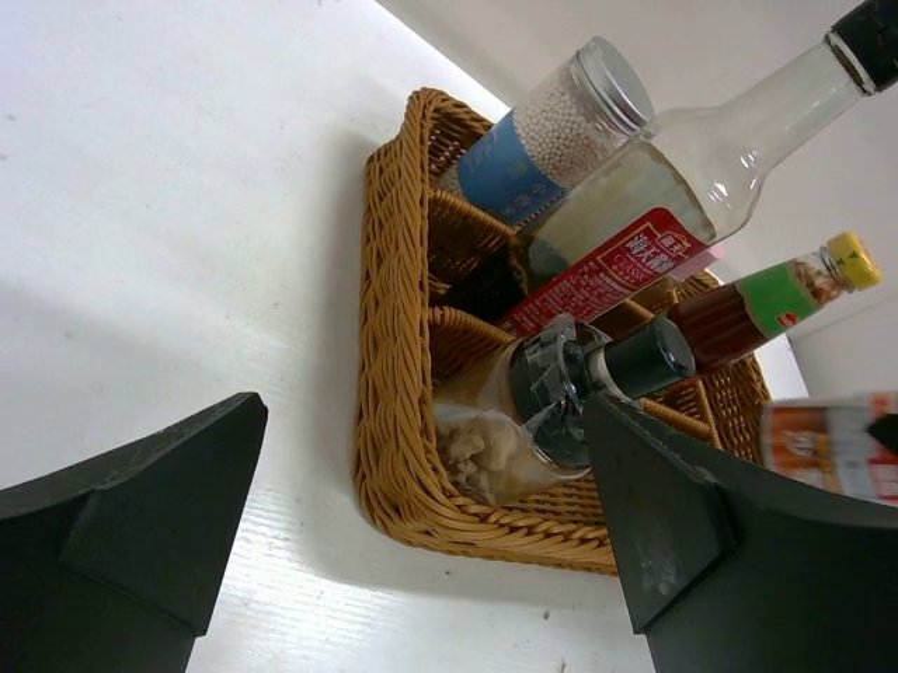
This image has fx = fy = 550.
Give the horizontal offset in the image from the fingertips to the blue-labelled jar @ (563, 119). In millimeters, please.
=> 73 millimetres to the right
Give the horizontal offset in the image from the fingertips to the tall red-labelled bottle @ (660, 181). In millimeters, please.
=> 103 millimetres to the right
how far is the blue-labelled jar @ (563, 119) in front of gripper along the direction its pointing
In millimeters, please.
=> Roughly 203 millimetres
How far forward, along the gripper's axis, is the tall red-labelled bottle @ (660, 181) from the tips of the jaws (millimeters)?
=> Roughly 128 millimetres
